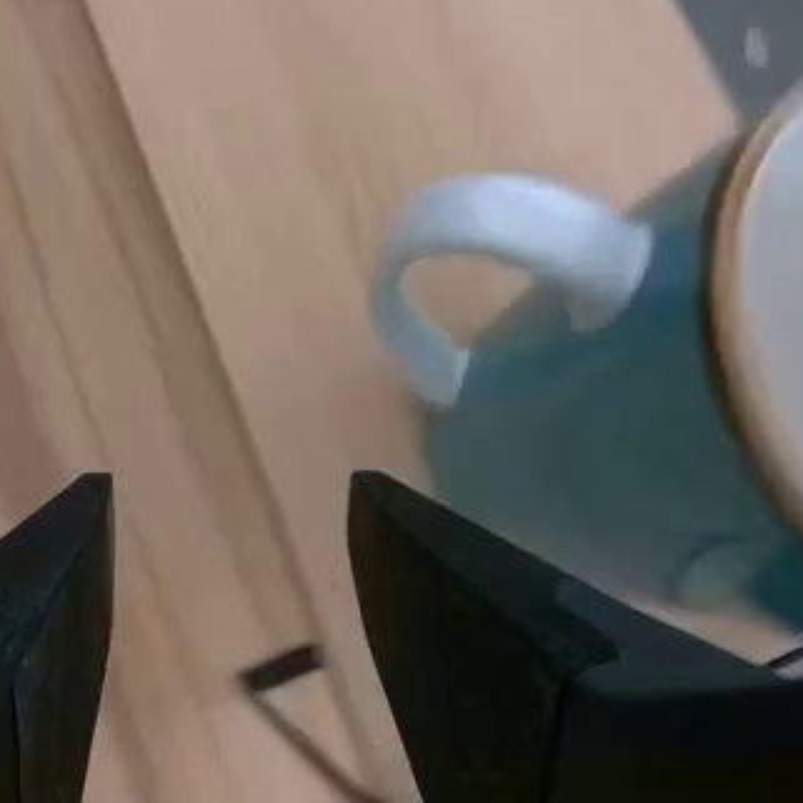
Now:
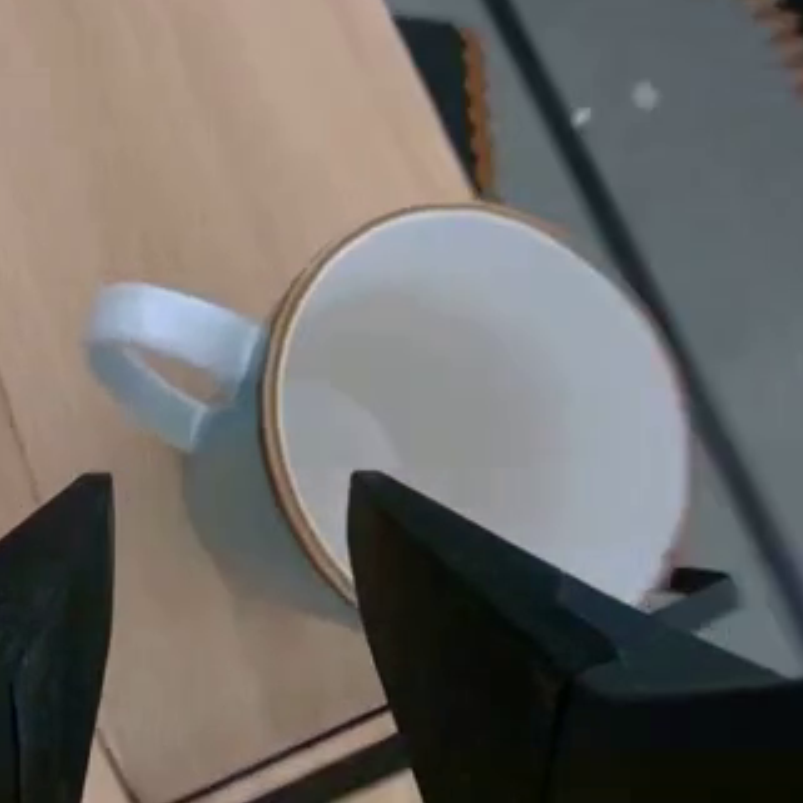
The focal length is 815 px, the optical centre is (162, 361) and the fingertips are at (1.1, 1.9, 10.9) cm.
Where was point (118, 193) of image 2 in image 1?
[332, 121]
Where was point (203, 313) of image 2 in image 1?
[568, 209]
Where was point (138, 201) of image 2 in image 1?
[355, 131]
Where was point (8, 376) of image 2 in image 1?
[215, 322]
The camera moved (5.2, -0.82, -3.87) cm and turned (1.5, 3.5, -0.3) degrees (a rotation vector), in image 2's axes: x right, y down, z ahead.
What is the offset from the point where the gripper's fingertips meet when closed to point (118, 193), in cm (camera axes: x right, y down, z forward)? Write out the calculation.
In image 1: (332, 121)
Lens distortion: small
With the camera's turn undone = (332, 121) rotated by (-1.5, -3.5, 0.3) degrees = (281, 147)
Shift in x = 281 - 118 = 163 px
Pixels from centre = 281 - 162 = 119 px
Depth = (focal length × move right - pixels from centre × move ahead) / shift = (815 × 5.2 - 119 × (-3.87)) / 163 = (4238 - (-460.53)) / 163 = 4698.53 / 163 = 28.8 cm
Right of the camera = (x - centre x) × depth / focal length = (118 - 162) × 28.8 / 815 = -1.6 cm
Down from the camera = (y - centre y) × depth / focal length = (193 - 361) × 28.8 / 815 = -5.9 cm
Offset = (right, down, depth) - fingertips = (-1.6, -5.9, 28.8) - (1.1, 1.9, 10.9) = (-2.7, -7.8, 17.9) cm
Between the fingers? no
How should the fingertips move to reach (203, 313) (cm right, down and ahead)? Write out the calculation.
In image 1: (568, 209)
Lens distortion: small
With the camera's turn undone = (568, 209) rotated by (-1.5, -3.5, 0.3) degrees = (507, 237)
Shift in x = 507 - 203 = 304 px
Pixels from centre = 507 - 162 = 345 px
Depth = (focal length × move right - pixels from centre × move ahead) / shift = (815 × 5.2 - 345 × (-3.87)) / 304 = (4238 - (-1335.15)) / 304 = 5573.15 / 304 = 18.3 cm
Right of the camera = (x - centre x) × depth / focal length = (203 - 162) × 18.3 / 815 = 0.9 cm
Down from the camera = (y - centre y) × depth / focal length = (313 - 361) × 18.3 / 815 = -1.1 cm
Offset = (right, down, depth) - fingertips = (0.9, -1.1, 18.3) - (1.1, 1.9, 10.9) = (-0.2, -3.0, 7.4) cm
Between the fingers? no
